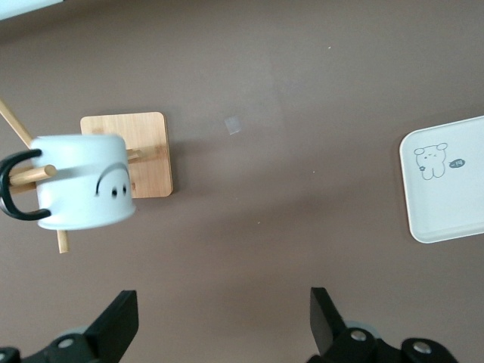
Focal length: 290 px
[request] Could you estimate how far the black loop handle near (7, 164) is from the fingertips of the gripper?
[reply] About 0.210 metres.
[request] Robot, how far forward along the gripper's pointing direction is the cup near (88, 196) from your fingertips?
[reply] About 0.115 metres.
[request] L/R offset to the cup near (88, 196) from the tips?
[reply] 0.137 metres to the left.
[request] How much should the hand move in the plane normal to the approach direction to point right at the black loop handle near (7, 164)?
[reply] 0.181 metres to the left, then 0.072 metres up.
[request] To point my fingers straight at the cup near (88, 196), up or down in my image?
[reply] Up.
